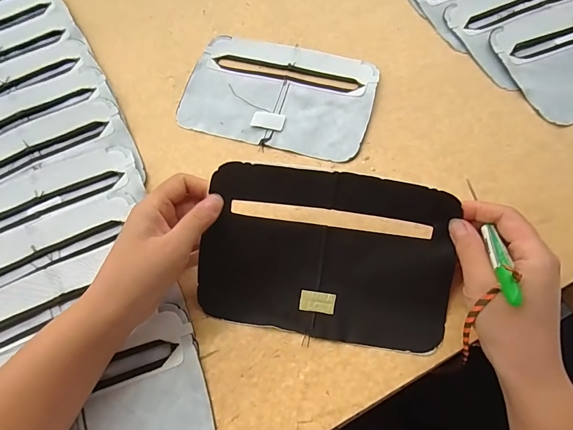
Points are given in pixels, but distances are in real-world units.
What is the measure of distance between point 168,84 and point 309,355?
12.33 inches

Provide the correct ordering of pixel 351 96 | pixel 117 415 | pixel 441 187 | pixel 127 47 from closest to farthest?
1. pixel 117 415
2. pixel 441 187
3. pixel 351 96
4. pixel 127 47

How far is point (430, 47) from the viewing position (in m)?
0.40

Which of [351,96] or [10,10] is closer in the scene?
[351,96]

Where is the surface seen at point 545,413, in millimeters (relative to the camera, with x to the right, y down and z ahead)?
(160, 123, 229)

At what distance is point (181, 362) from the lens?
28.4cm

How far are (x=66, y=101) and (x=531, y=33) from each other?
49.5 cm

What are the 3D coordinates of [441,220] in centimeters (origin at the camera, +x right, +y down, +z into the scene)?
(11.9, 0.4, 28.5)

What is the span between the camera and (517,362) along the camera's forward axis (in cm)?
23.7

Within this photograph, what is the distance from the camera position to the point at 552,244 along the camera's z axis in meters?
0.30

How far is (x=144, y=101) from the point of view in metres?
0.39

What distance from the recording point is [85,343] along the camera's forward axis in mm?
240

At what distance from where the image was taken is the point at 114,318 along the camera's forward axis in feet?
0.80

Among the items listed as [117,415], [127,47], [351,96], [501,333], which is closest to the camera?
[501,333]

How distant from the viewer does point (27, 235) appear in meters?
0.34

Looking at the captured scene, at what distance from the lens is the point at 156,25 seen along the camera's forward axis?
17.06 inches

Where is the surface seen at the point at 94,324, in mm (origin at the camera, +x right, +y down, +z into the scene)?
(-123, 70, 238)

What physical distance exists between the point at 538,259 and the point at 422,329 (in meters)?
0.09

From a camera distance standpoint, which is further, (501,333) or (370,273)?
(370,273)

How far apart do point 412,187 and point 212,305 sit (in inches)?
7.19

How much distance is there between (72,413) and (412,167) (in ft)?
1.09

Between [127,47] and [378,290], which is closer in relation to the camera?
[378,290]

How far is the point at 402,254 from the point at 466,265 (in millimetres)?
46
